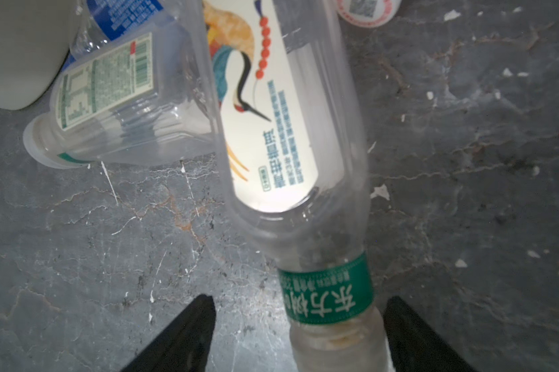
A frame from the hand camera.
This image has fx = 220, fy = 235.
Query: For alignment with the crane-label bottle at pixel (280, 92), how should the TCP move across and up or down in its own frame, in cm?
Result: Left 0.5 cm and up 7.8 cm.
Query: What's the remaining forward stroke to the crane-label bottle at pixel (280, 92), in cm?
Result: 1.5 cm.
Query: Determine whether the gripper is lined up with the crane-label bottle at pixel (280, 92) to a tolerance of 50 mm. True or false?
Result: False.
